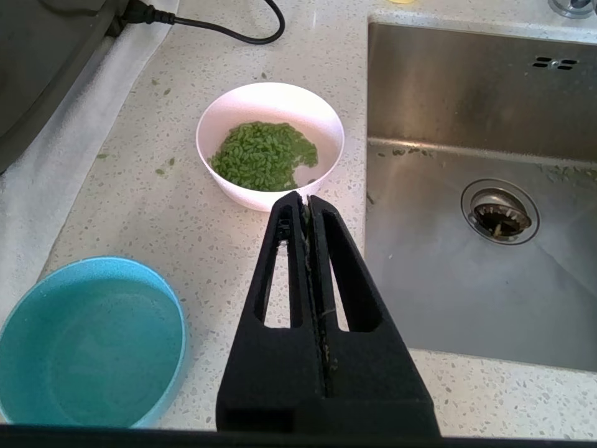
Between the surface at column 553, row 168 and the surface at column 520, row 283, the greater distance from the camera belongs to the surface at column 553, row 168.
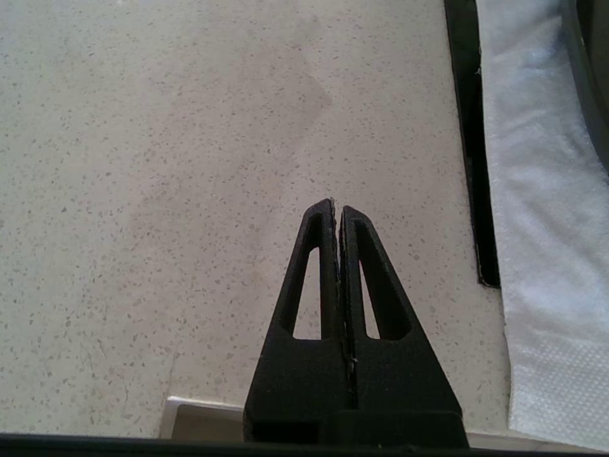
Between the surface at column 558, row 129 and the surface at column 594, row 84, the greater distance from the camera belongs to the surface at column 558, row 129.
